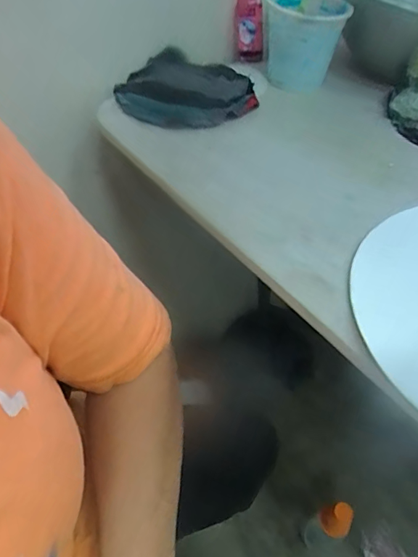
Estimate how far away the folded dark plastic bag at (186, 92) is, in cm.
46.7
